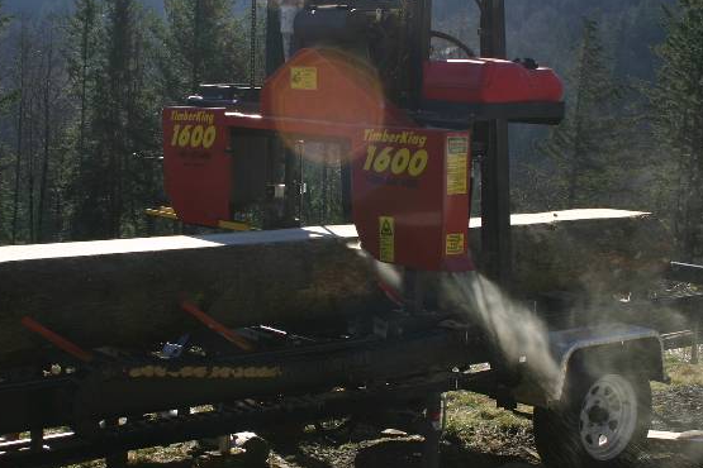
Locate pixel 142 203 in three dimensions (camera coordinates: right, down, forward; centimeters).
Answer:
(-797, -119, 4074)

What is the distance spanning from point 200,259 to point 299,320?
978 millimetres

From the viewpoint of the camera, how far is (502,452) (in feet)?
24.1

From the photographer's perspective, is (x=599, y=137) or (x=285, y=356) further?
(x=599, y=137)

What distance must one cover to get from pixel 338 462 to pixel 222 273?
194 cm

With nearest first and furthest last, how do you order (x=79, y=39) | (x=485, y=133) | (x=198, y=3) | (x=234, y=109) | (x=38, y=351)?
(x=38, y=351)
(x=485, y=133)
(x=234, y=109)
(x=198, y=3)
(x=79, y=39)

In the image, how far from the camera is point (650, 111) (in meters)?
39.6

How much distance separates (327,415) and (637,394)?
2.24m

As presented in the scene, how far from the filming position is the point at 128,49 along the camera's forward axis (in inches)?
1826

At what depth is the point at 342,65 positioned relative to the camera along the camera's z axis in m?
6.31

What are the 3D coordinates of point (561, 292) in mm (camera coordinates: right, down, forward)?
(1420, 396, 7203)

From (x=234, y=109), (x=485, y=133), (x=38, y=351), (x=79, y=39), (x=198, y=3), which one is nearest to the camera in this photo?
(x=38, y=351)

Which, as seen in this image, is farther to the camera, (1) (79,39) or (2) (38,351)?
(1) (79,39)

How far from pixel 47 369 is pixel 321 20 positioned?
8.69ft

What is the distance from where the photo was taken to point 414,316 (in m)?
6.09

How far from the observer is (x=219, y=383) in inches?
202

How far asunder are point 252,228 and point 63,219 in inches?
1999

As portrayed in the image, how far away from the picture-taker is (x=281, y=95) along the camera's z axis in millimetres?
6667

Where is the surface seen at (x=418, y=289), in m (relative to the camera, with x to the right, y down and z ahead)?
(0.39, 0.32, 6.14)

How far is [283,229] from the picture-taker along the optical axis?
659 centimetres

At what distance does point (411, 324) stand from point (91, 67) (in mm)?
50140

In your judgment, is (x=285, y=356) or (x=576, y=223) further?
(x=576, y=223)

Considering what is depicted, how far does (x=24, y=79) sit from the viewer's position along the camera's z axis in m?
67.2
